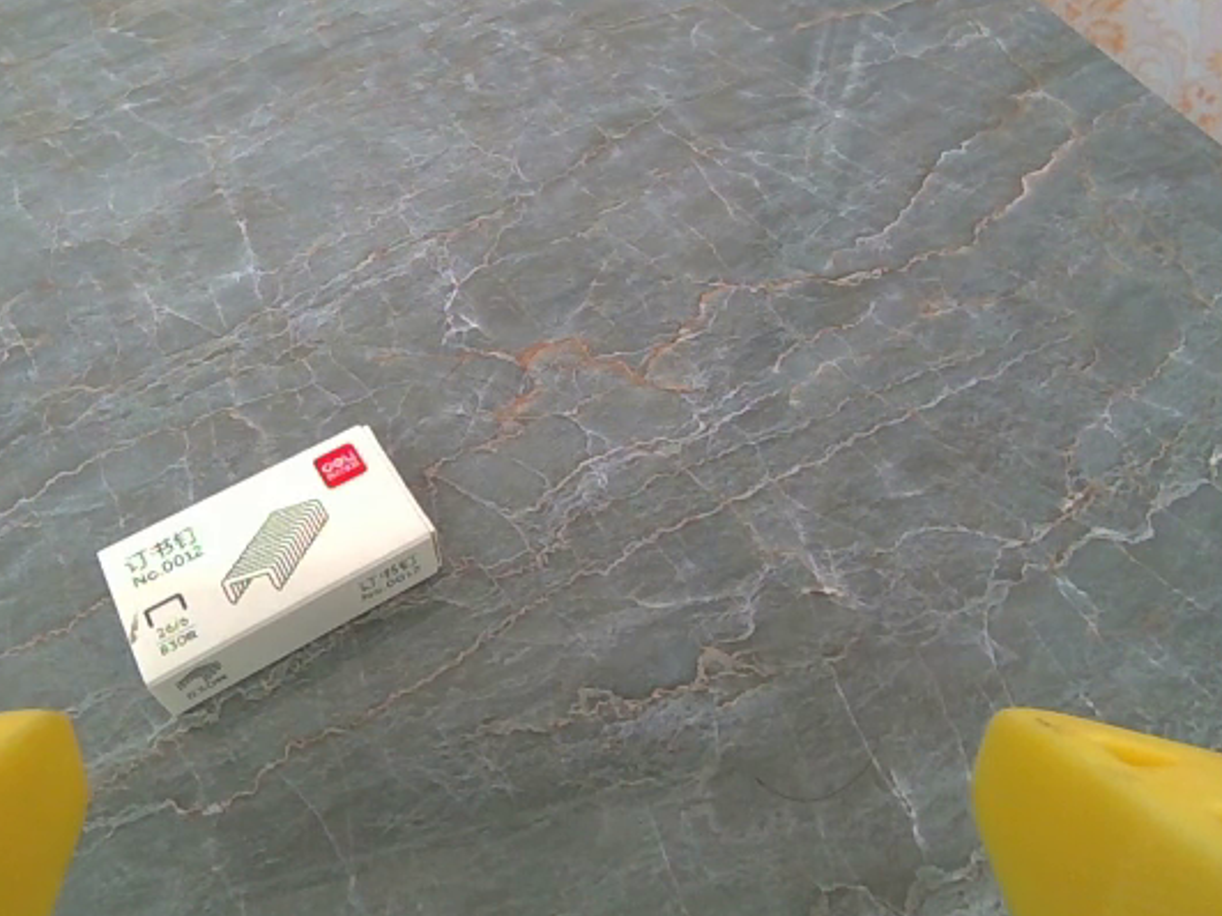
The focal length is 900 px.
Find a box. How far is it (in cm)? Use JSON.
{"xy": [231, 583], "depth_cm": 16.0}
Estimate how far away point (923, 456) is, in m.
0.19
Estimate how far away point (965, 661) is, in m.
0.16
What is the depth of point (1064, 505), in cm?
18.2
